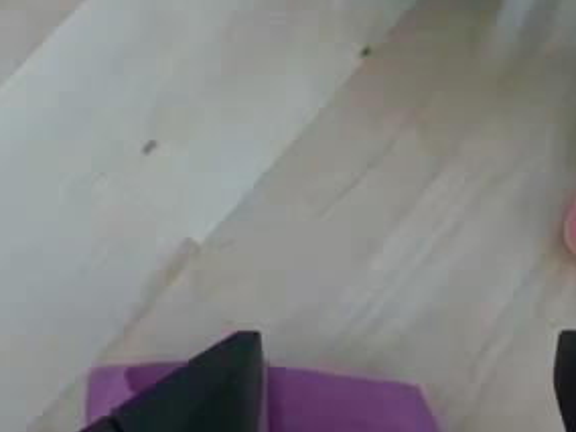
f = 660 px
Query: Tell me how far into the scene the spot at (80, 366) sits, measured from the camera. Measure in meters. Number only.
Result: 0.223
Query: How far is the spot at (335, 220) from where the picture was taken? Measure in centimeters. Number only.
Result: 22.8
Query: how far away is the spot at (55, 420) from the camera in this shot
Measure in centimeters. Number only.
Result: 22.0
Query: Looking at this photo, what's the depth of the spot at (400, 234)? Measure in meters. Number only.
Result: 0.225
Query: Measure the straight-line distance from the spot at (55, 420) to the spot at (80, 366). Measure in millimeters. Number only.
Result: 19
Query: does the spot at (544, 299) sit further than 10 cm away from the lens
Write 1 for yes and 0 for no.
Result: 1
